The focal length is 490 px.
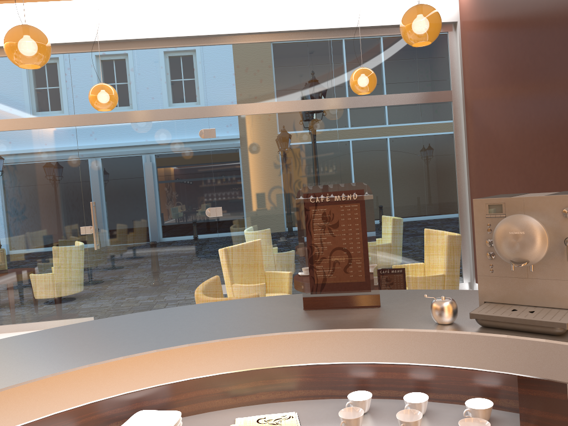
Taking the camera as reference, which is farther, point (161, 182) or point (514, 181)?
point (161, 182)

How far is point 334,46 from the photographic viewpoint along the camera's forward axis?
6.30 m

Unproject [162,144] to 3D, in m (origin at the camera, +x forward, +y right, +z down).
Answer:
(6.20, -1.53, -0.86)

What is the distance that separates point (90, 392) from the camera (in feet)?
4.14

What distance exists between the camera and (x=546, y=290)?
4.28 feet

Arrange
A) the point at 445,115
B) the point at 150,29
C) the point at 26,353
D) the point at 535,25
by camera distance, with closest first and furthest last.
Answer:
the point at 26,353 < the point at 535,25 < the point at 150,29 < the point at 445,115

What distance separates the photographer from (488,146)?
19.1ft

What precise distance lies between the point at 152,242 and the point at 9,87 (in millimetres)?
2562

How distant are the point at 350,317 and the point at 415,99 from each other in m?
5.41

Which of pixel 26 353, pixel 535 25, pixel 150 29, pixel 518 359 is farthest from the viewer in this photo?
pixel 150 29

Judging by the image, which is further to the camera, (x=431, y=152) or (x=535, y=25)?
(x=431, y=152)

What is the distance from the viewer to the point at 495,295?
1.39 metres

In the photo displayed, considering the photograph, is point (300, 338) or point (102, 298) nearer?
point (300, 338)

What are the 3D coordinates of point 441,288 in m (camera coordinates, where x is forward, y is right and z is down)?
(4.29, 1.37, 0.66)

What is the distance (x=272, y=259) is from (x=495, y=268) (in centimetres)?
505

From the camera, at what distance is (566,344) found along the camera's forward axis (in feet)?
3.78

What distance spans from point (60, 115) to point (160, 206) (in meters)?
1.65

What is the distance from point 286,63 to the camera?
6.27 meters

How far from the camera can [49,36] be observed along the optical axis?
5.96 m

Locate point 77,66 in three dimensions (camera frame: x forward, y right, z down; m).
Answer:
(6.08, -2.55, -1.81)

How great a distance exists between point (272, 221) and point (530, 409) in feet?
16.9

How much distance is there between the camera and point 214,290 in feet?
9.70

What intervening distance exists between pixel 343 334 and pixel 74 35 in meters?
5.89
